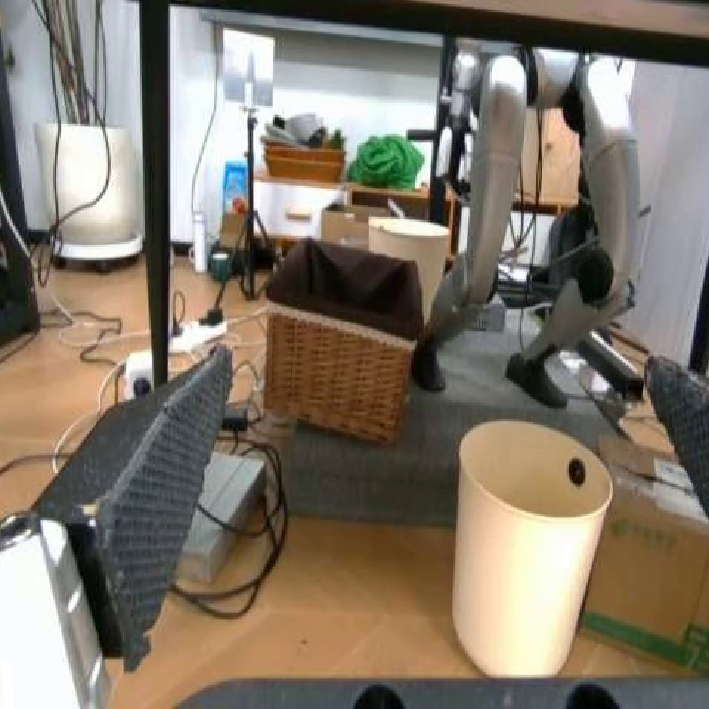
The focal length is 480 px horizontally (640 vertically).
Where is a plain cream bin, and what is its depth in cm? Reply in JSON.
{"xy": [528, 541], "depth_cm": 64.1}
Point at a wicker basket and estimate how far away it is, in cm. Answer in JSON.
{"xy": [340, 356], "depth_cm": 98.5}
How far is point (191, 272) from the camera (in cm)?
243.8
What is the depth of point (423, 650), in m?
0.78
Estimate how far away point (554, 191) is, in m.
2.43
